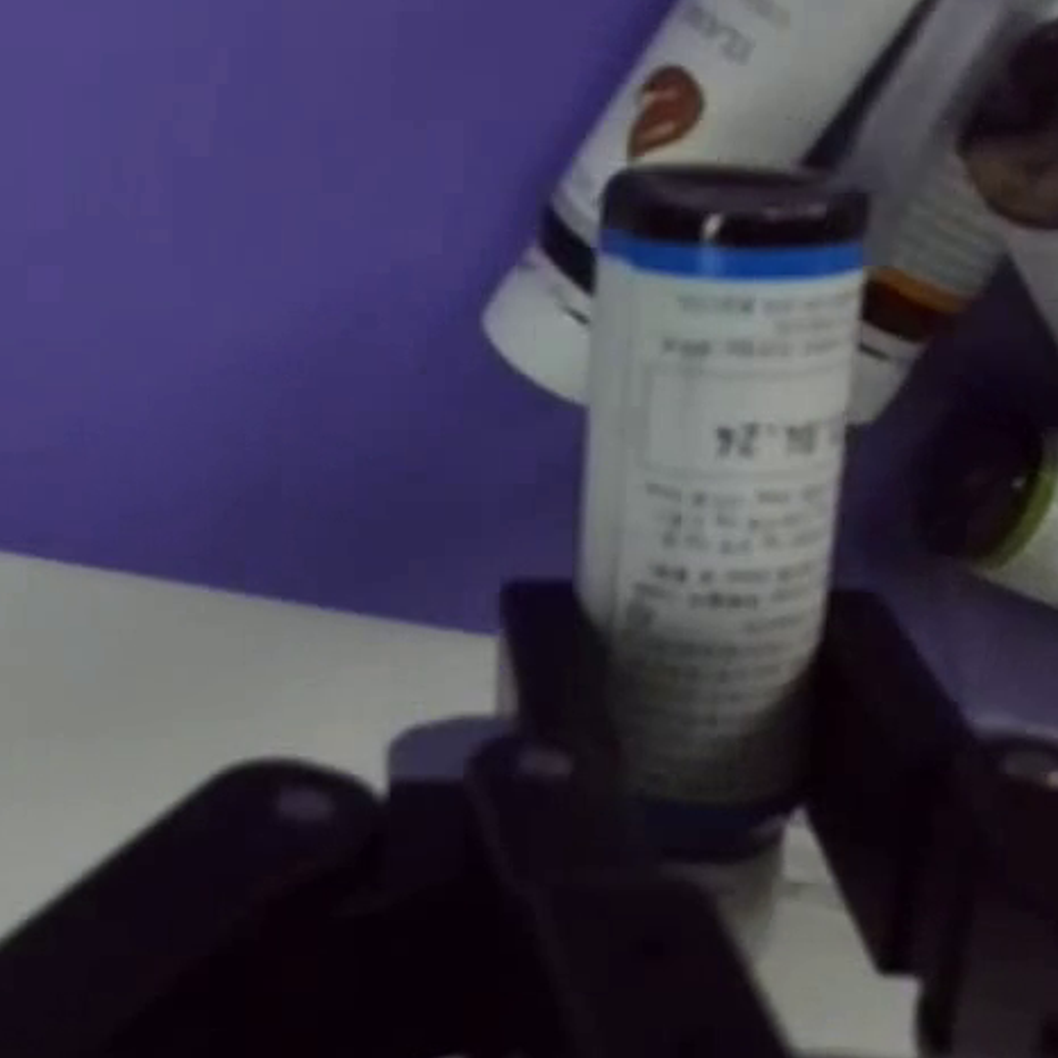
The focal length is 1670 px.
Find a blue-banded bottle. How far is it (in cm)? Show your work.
Position in the image: (723, 466)
Edge pixels: (582, 498), (837, 525)
Apparent span = √((837 − 582)² + (525 − 498)²) = 256 px
Actual span ≈ 2.3 cm
Depth = focal length × actual span / apparent span = 1670 × 2.3 / 256 = 15.0 cm
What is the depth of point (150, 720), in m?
0.272
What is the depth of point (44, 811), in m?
0.281
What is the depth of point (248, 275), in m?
0.230
